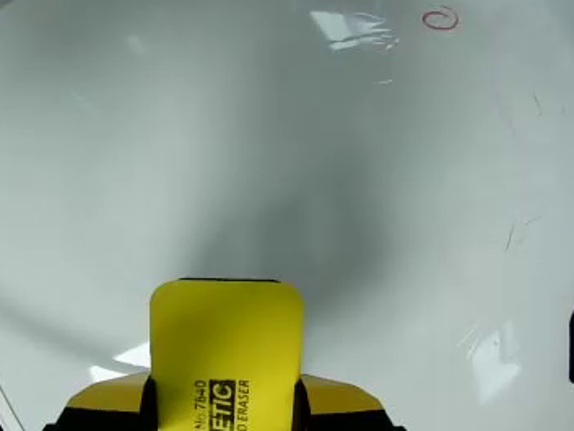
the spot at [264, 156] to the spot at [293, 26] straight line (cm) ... 8.6
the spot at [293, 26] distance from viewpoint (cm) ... 18.4
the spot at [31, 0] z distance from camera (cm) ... 15.5
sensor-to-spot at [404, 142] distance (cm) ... 18.8
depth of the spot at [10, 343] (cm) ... 13.4
